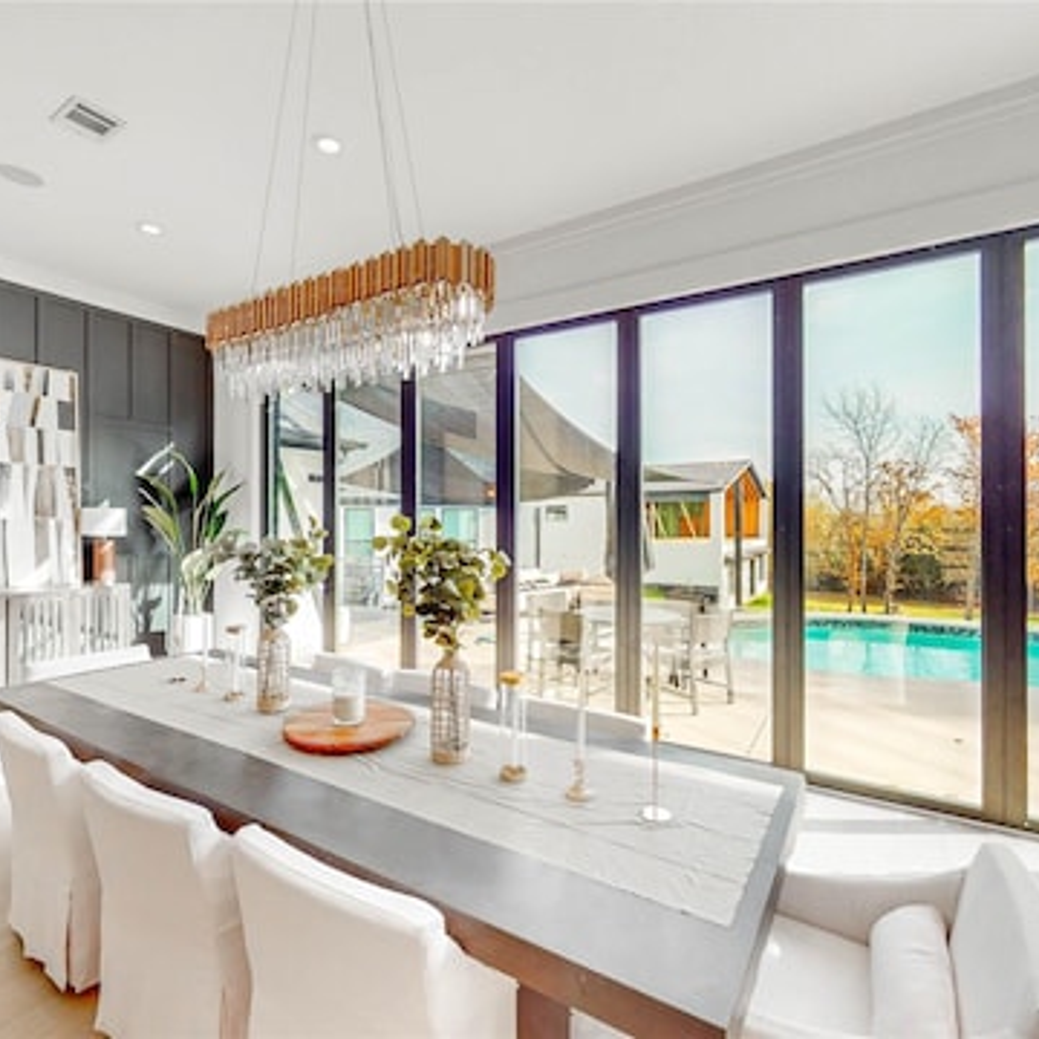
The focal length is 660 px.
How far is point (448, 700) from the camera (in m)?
1.812
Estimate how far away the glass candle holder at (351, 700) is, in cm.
201.2
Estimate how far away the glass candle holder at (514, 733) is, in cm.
170.7
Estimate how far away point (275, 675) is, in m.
2.309
